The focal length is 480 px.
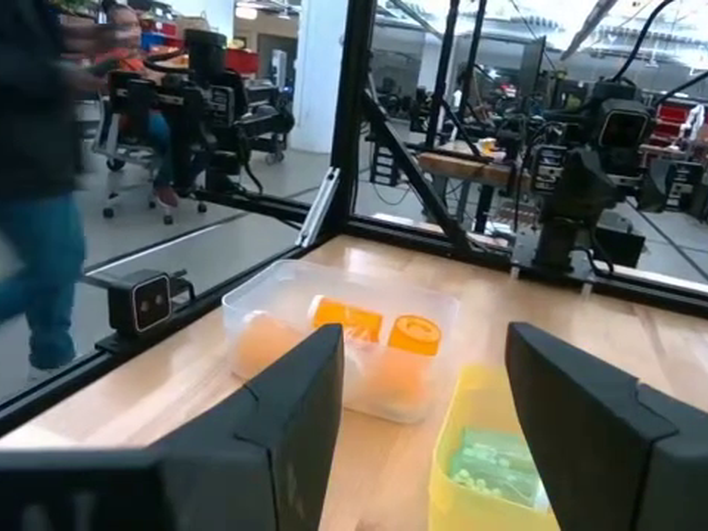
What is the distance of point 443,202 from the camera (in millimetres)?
773

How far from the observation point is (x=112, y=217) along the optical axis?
3.40 meters

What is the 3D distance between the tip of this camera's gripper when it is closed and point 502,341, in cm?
43.8

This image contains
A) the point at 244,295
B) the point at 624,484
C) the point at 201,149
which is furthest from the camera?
the point at 201,149

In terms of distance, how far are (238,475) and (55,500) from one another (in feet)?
0.06

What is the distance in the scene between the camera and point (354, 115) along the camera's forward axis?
29.72 inches

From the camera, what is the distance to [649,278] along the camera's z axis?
72.9cm

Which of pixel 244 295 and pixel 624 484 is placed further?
pixel 244 295

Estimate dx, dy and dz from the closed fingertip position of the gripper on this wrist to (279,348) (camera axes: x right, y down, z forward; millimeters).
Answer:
(-77, 48, 275)

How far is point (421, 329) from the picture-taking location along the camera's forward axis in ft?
1.23

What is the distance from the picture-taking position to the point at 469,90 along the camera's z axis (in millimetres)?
2531

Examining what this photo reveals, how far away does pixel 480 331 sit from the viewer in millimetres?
537

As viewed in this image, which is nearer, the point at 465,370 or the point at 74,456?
the point at 74,456

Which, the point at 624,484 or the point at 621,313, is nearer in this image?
the point at 624,484

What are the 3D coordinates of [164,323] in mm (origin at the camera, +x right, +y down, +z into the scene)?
(-180, 56, 464)

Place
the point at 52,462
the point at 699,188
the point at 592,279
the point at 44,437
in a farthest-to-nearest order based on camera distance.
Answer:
1. the point at 592,279
2. the point at 699,188
3. the point at 44,437
4. the point at 52,462

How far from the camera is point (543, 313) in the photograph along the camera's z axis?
602 mm

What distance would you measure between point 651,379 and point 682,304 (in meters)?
0.27

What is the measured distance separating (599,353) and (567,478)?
505 mm

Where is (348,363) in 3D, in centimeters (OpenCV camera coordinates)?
(-0.3, 7.5, 36.5)

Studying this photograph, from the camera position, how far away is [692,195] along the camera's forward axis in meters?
0.52

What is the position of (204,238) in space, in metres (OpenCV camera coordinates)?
(-1.005, -0.185, 3.272)

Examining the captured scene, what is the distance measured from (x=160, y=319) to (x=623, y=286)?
24.99 inches

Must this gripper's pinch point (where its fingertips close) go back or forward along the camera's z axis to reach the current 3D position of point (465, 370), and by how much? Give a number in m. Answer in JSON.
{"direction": "forward", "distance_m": 0.218}

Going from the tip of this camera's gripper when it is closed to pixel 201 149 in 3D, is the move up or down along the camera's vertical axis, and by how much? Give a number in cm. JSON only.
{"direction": "up", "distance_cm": 20.7}

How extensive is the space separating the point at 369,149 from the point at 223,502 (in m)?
0.79

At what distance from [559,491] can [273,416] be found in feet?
0.17
